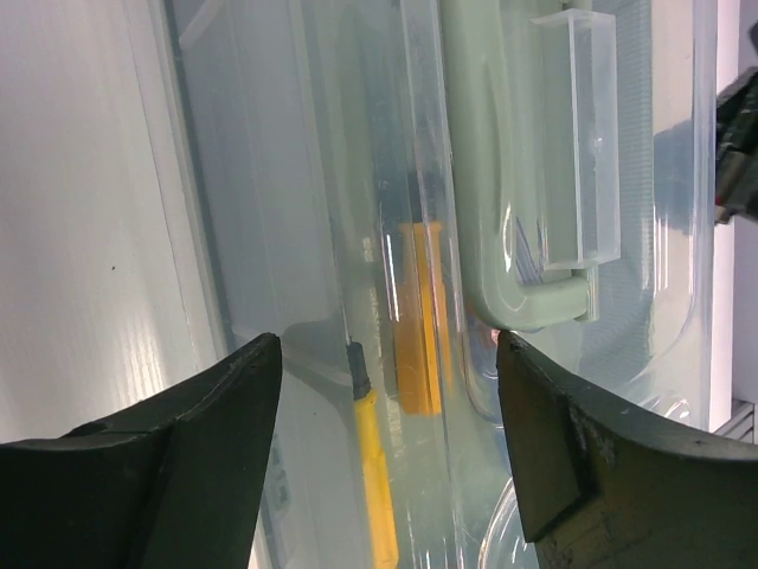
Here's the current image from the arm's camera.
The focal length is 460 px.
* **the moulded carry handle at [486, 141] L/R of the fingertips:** right
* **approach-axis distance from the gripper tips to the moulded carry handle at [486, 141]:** 0.049 m
